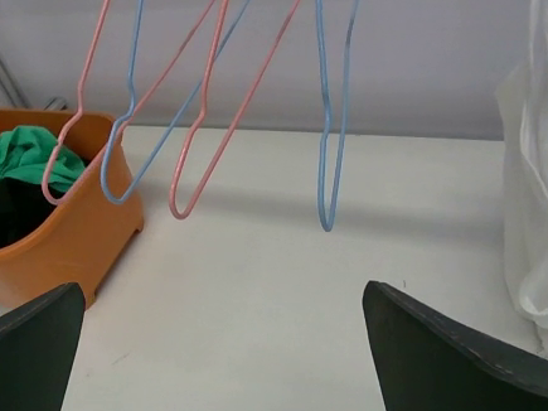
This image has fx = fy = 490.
### How far does the spot at (455, 342) lie from the point of view of this shot, in millimeters?
99 millimetres

### Tell me the distance between the camera and the spot at (280, 25). (in millimeters)
772 millimetres

### From this vantage point, how far off is the spot at (102, 260), in millimeters?
651 millimetres

